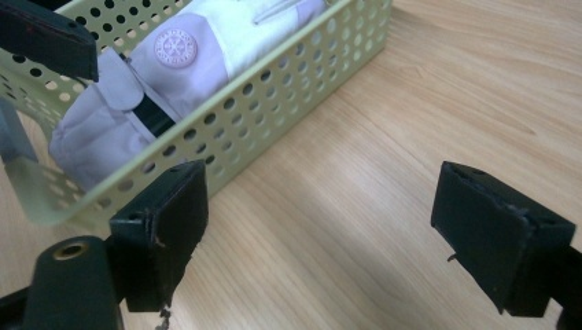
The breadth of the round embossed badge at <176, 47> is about 3 centimeters.
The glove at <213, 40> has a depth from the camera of 22 centimeters.
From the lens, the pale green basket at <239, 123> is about 20 centimeters away.
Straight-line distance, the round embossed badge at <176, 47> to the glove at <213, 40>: 3 centimeters.
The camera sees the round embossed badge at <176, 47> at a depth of 22 centimeters.
